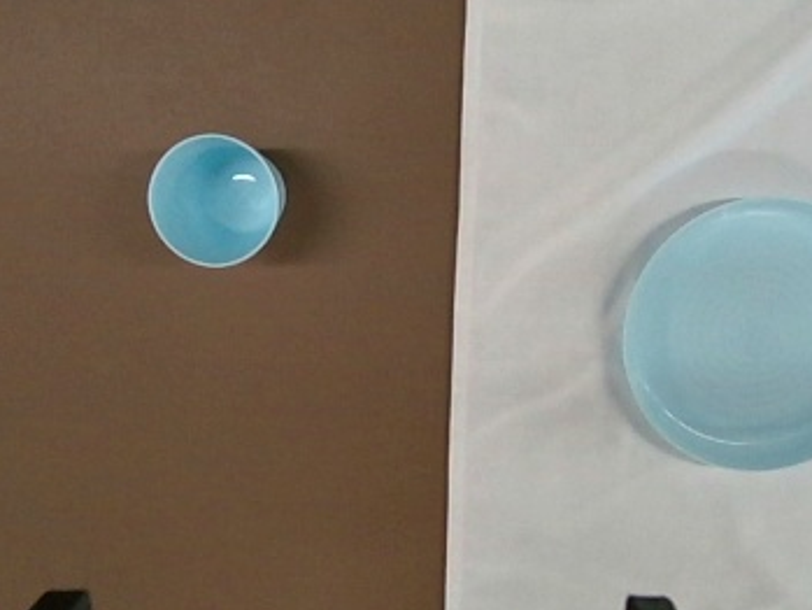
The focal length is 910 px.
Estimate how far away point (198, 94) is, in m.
0.594
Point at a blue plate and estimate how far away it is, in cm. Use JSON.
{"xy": [761, 334], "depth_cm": 60.6}
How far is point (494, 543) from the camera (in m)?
0.640
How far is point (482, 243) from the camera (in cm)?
60.5
